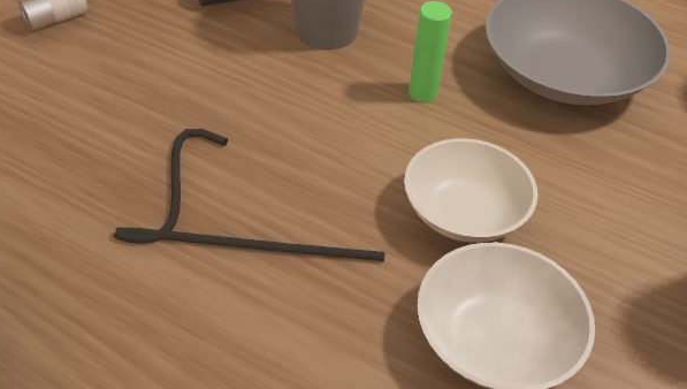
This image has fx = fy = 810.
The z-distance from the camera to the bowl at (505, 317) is 506 millimeters.
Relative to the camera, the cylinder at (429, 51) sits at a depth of 603 millimeters.
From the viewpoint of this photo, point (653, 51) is 653 millimeters away.
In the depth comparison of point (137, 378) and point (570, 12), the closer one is point (137, 378).
